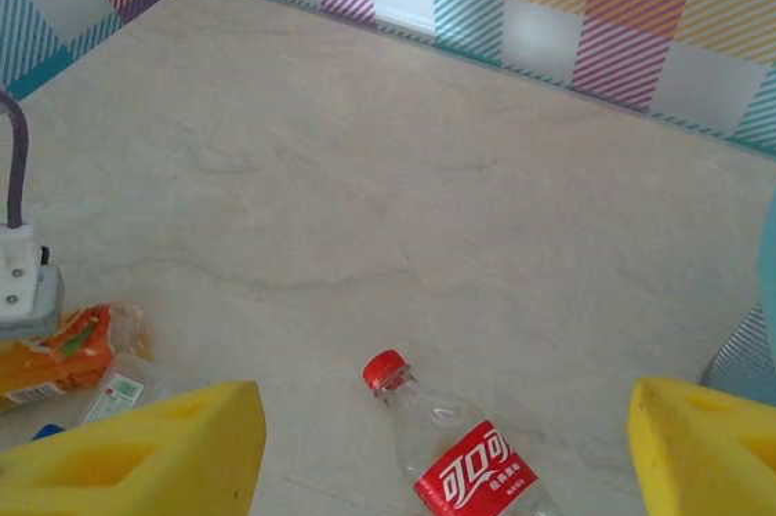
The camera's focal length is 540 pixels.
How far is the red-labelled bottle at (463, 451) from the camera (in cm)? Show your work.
Physical size ≈ 6.1 cm
Edges: (414, 488), (495, 428)
Size in the image = √((495 − 414)² + (488 − 428)²) = 101 px
Distance from the camera = focal length × physical size / size in the image = 540 × 6.1 / 101 = 32.6 cm
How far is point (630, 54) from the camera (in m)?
0.545
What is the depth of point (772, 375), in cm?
28.1
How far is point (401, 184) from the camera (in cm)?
52.5
